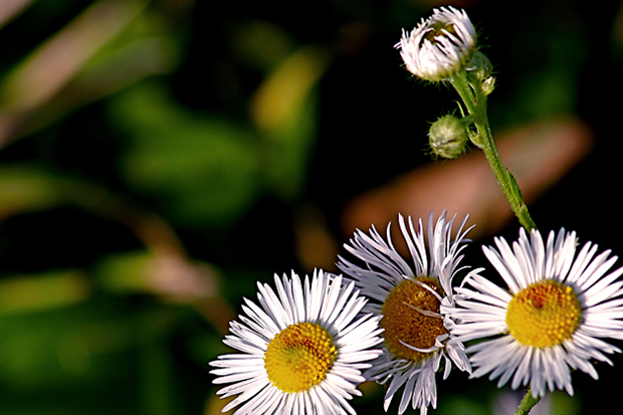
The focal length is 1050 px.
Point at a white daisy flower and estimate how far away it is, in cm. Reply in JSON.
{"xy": [411, 305], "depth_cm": 9.9}
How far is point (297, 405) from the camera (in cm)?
10.0
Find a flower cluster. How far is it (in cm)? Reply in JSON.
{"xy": [432, 304], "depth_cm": 10.0}
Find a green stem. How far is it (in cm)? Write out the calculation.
Pixel: (490, 148)
Edges: (458, 73), (529, 230)
Apparent size = sqrt((529 - 458)^2 + (230 - 73)^2) = 172 px
True size: about 1.6 cm
Depth = focal length * true size / apparent size = 1050 * 1.6 / 172 = 9.8 cm
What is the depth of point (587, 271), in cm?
9.4
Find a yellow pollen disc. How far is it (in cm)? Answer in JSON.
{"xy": [411, 318], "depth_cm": 9.9}
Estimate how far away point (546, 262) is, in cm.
9.4
